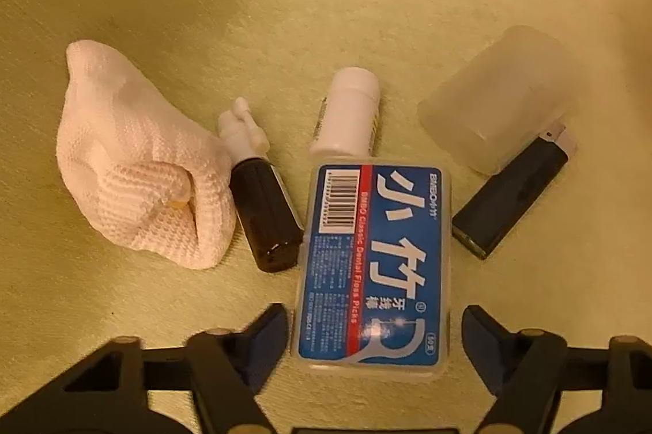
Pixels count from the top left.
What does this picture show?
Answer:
It shows a gripper's view of small household items, including a floss pick box, bottles, a lighter and a white knitted item, on a yellowish surface.
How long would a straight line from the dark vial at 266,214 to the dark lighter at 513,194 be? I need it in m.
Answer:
0.101 meters.
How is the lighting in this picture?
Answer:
The light is warm and yellowish, with a bright glare spot on the box.
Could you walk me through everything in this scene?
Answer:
A blue-labelled box of dental floss picks lies in the middle of a yellowish-green surface, with a crumpled white knitted item and a dark bottle with a white top to its left. A small white bottle sits just behind the box, and a dark lighter and a translucent, cloudy container are to the right. The black jaws of a gripper reach in from the bottom corners.
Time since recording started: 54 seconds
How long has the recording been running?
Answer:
54 seconds
